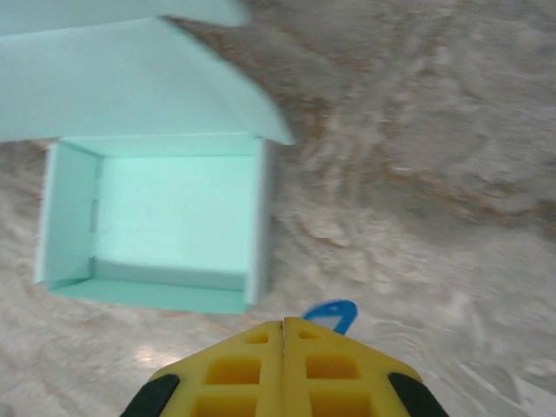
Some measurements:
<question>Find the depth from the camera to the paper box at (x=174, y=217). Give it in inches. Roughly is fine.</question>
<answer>10 in</answer>
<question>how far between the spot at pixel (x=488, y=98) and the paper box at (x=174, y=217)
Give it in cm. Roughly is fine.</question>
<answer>23 cm</answer>
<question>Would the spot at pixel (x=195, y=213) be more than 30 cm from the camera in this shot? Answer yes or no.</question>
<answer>no</answer>
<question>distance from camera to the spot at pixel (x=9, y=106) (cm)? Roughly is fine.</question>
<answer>18 cm</answer>
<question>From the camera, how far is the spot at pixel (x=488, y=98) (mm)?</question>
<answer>216 mm</answer>
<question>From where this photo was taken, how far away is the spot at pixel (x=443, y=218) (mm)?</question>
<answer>216 mm</answer>
